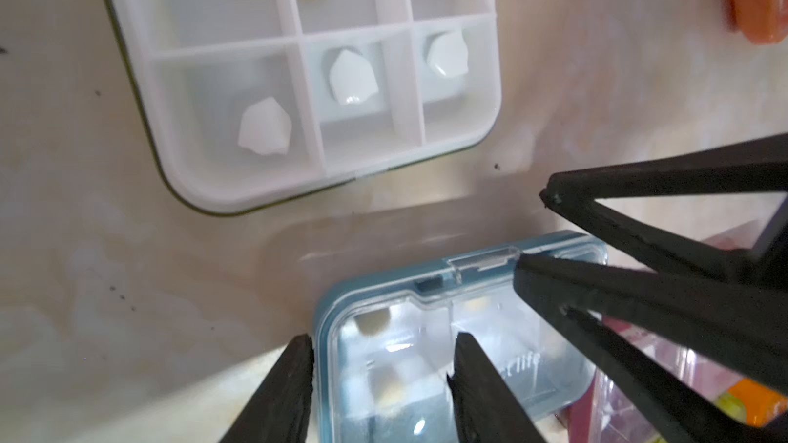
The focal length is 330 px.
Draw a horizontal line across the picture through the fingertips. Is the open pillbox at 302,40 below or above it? The open pillbox at 302,40 appears above the fingertips in the picture.
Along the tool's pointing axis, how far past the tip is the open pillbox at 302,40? The open pillbox at 302,40 is 1.8 cm ahead.
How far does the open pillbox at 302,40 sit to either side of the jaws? My estimate is 1.7 cm to the left.
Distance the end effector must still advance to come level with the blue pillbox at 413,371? The blue pillbox at 413,371 is 0.8 cm ahead.
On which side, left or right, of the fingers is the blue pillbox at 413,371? Right for the blue pillbox at 413,371.
